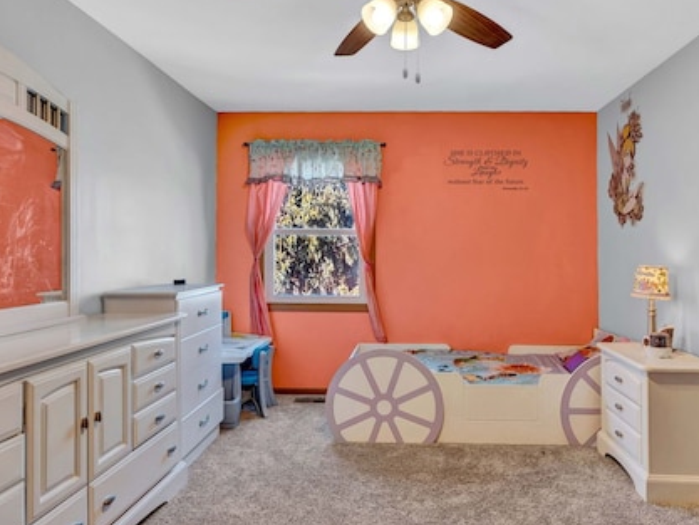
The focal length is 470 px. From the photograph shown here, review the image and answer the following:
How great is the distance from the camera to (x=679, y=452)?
7.11 ft

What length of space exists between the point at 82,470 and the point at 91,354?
43cm

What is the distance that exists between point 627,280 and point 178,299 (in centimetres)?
307

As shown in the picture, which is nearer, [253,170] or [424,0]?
[424,0]

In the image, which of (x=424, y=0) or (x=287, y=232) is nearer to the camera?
(x=424, y=0)

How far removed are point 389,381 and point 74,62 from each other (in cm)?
247

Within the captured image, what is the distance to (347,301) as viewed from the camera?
13.7ft

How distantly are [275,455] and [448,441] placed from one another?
1.09 metres

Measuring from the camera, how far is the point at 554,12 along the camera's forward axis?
2.24m

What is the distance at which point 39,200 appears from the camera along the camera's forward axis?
2.40 m

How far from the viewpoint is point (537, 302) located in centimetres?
389

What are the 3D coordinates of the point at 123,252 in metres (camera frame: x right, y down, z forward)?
(-1.32, -0.06, 3.03)

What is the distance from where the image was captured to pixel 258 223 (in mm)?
4219

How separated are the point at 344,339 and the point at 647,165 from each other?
2743 mm

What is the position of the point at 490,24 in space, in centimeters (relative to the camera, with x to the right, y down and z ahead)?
(60, -100, 189)

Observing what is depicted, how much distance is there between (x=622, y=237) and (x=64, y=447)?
140 inches

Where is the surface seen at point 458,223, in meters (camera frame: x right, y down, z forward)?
(0.97, -0.34, 3.99)

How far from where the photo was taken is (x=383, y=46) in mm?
2782

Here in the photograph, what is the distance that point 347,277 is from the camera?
421 cm

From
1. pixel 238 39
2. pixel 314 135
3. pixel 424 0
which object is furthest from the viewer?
pixel 314 135

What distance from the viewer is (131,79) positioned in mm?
3082

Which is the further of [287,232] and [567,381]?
[287,232]

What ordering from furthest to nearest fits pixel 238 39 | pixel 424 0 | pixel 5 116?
pixel 238 39 > pixel 5 116 > pixel 424 0
